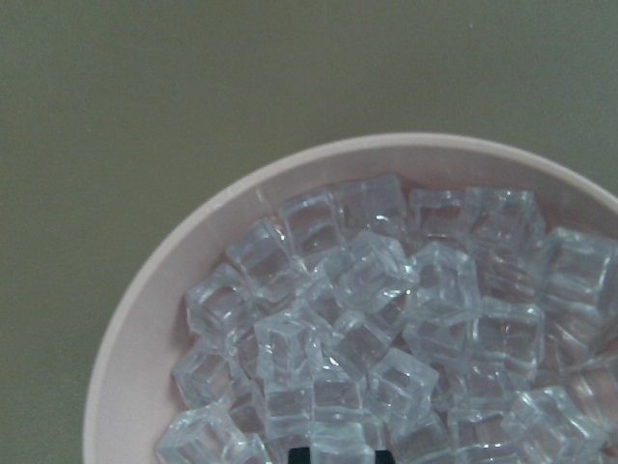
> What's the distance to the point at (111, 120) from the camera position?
Depth: 9.0 inches.
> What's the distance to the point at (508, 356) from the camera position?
Depth: 6.7 inches.
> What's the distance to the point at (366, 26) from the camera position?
Depth: 8.6 inches.
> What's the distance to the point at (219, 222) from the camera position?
Depth: 5.7 inches.
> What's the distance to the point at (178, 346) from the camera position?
Depth: 7.2 inches.
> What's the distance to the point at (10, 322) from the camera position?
Depth: 9.4 inches.
